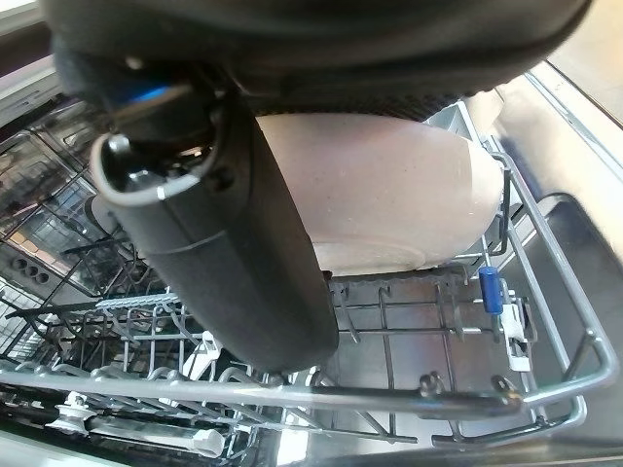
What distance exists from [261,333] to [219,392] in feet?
0.267

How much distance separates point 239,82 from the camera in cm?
5.7

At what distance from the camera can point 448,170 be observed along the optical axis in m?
0.113

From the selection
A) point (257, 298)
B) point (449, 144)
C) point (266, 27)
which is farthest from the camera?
point (449, 144)

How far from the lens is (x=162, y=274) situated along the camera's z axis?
0.248 ft

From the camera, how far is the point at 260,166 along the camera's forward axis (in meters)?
0.062

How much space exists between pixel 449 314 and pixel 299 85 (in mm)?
236

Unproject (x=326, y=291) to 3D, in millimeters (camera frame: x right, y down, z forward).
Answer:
(5, 15, 90)

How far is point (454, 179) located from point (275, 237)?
84mm

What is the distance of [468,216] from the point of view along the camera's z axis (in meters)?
0.123

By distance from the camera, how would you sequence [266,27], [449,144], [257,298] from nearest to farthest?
[266,27] < [257,298] < [449,144]

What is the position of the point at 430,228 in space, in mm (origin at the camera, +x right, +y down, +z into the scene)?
(51, -7, 125)

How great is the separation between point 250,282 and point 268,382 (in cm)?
7.4

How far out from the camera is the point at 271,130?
0.303 ft

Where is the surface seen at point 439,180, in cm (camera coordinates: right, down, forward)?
(5.0, -2.4, 11.3)

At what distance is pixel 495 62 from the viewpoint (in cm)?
5.4

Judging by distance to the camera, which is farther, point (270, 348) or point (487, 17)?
point (270, 348)

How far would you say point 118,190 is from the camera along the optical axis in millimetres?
61

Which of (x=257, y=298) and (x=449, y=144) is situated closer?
(x=257, y=298)

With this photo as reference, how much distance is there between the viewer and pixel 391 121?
0.317 feet

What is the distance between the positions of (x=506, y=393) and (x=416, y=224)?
64 millimetres

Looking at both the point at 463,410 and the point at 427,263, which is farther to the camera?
the point at 427,263
